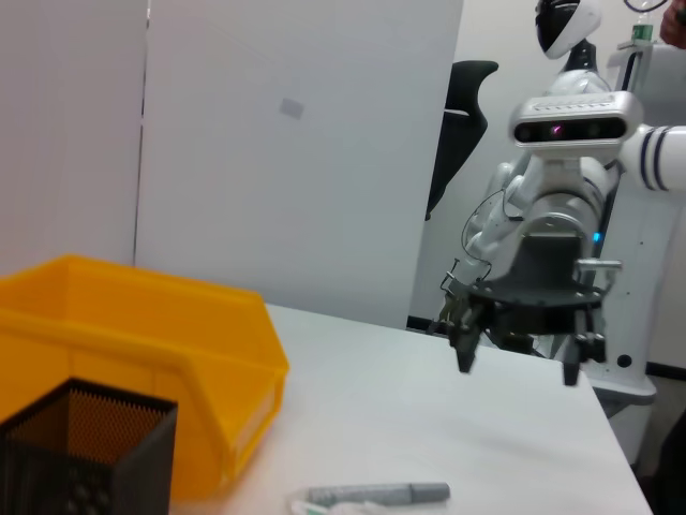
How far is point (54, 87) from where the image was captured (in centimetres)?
65.3

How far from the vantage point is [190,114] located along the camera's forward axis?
88.2 centimetres

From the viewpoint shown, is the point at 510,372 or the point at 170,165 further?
the point at 170,165

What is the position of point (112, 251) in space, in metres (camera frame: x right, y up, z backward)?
(-0.293, 0.012, -0.858)

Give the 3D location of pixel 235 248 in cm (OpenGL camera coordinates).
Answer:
(-14.3, 1.7, -92.4)

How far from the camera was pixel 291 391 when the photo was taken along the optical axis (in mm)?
655

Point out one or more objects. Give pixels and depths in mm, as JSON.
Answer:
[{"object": "trash can", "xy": [140, 366], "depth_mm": 440}]

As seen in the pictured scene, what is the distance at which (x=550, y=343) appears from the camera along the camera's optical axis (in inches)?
83.32

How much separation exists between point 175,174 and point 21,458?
2.018ft

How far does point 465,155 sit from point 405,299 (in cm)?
142.0

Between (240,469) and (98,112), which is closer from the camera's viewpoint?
(240,469)

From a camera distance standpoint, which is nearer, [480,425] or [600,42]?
[480,425]

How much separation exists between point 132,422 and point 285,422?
8.68 inches

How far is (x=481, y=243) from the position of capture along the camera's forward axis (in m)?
1.986

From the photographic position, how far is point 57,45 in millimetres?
644

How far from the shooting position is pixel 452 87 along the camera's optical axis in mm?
2363

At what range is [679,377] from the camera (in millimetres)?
2976

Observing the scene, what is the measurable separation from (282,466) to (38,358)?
0.667 feet
